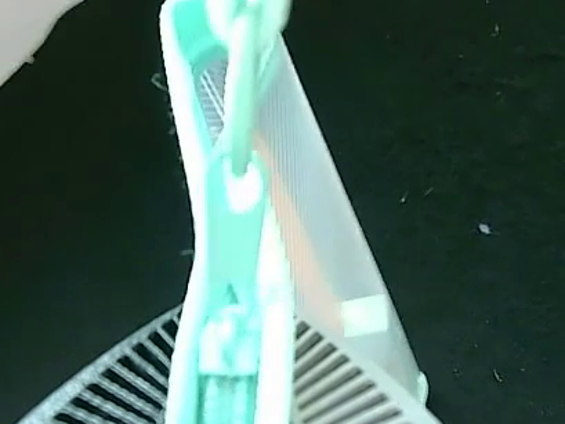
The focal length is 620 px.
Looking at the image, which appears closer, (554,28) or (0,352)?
(554,28)

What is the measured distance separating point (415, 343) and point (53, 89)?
14.69 inches

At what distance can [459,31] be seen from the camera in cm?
34.6

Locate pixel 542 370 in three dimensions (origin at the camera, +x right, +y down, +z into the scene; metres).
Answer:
(0.113, 0.069, 0.271)

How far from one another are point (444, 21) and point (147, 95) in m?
0.222

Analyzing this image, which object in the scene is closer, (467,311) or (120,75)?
(467,311)

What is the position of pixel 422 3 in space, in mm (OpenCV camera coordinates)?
(81, -121, 364)

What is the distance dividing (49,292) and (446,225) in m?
0.287

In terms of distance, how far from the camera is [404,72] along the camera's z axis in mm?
356

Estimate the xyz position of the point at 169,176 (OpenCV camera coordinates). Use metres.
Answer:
(-0.077, -0.025, 0.426)

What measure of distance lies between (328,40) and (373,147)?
85mm

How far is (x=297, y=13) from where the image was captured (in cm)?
41.2

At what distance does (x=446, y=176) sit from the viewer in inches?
12.77

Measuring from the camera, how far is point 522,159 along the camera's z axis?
0.308 meters

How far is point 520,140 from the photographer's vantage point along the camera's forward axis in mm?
312

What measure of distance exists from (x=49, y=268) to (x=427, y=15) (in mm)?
311

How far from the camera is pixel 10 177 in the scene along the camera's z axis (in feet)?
1.684

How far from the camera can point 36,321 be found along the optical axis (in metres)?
0.444

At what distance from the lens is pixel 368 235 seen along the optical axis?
337 mm

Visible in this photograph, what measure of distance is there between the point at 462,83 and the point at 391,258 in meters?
0.102

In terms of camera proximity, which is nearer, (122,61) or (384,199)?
(384,199)
